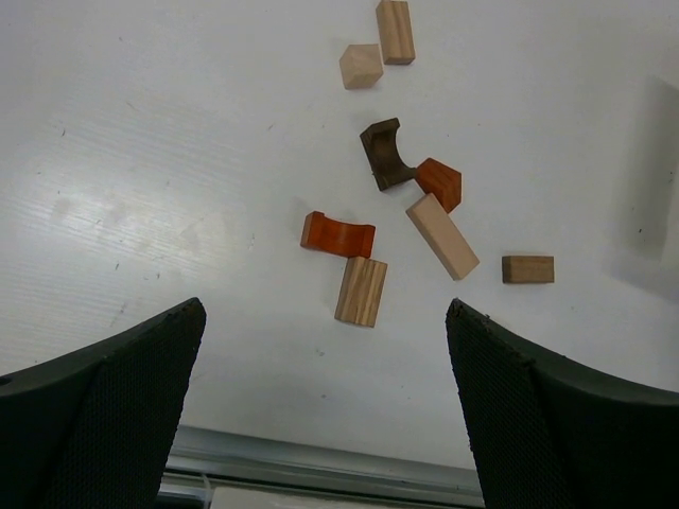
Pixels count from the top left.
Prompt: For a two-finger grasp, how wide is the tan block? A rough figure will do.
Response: 4cm.

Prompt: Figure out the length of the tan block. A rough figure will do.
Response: 6cm.

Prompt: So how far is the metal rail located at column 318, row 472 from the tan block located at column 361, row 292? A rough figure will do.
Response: 17cm.

